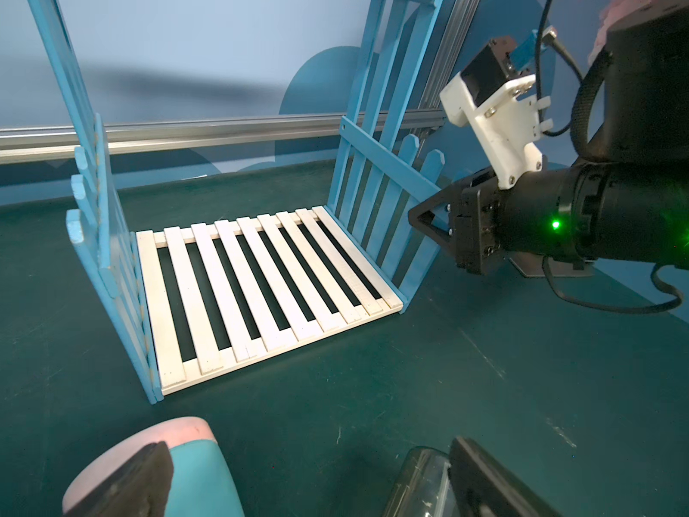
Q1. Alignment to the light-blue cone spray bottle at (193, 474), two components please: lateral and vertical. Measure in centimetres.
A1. left 6.4 centimeters; down 7.5 centimeters

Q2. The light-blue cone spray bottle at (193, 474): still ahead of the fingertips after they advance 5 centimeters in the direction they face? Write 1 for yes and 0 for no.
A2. 0

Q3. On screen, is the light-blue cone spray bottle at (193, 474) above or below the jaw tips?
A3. below

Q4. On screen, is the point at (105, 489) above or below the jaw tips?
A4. below

